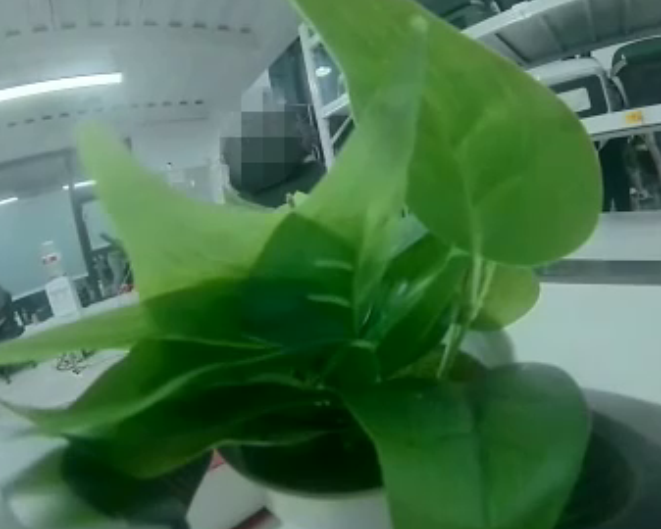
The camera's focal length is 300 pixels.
Does the camera see the point at x=244, y=53 at a greater distance than the point at x=169, y=122? Write 1 for yes and 0 for no. -> 0
which one is more distant the point at x=157, y=130 or the point at x=193, y=38
Reply in plain English. -> Probably the point at x=157, y=130.
Let me know the depth of the point at x=102, y=292. In feet, please. No need to be exact. Reply in plain English. -> About 12ft.
camera to the point at x=108, y=275 longer than camera to the point at x=165, y=46? Write 1 for yes and 0 for no. -> 1
